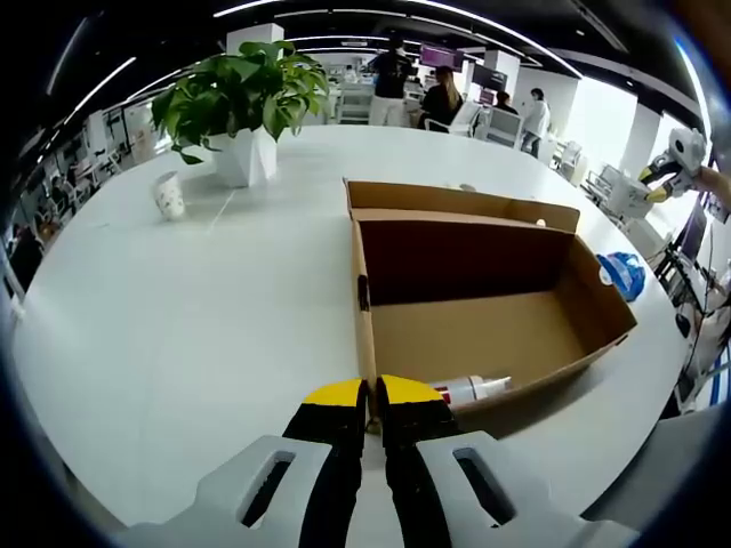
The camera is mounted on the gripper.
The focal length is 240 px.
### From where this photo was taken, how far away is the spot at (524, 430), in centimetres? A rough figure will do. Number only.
15

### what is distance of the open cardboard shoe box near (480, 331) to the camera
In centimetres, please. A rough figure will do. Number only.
23

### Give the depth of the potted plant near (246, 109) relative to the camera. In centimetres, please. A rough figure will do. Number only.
29

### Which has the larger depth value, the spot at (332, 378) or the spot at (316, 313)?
spot at (316, 313)

